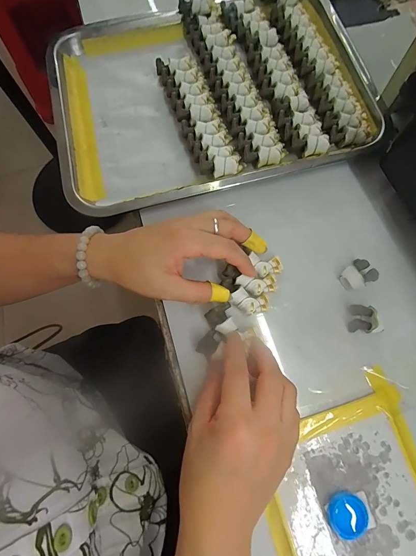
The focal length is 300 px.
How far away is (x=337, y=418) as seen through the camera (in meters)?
0.261

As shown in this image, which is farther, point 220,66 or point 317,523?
point 220,66

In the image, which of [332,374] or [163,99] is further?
[163,99]

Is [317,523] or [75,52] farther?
[75,52]

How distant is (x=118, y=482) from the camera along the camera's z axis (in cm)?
28.3

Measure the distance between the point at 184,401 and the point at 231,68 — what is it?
0.355 metres

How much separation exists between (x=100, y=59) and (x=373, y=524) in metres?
0.551

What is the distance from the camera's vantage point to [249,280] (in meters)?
0.275

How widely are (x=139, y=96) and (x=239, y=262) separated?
0.809 feet

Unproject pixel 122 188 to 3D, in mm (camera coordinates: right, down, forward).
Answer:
(-92, -97, 325)

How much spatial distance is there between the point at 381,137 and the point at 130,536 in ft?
1.475

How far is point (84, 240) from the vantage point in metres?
0.256

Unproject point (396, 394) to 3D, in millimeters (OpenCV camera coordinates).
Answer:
(162, 99, 264)

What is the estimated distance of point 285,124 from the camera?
313mm

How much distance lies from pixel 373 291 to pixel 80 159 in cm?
33.0

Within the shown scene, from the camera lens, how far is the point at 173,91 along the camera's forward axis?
32.5 centimetres

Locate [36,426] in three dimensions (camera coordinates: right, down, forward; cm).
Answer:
(-11.4, 9.8, 20.7)

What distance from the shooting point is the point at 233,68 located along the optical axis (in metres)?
0.337

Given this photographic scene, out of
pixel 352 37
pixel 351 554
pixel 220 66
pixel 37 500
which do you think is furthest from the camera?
pixel 352 37

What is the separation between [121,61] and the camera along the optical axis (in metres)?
0.369

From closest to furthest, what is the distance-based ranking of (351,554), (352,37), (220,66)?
(351,554)
(220,66)
(352,37)

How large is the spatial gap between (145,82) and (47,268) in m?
0.251
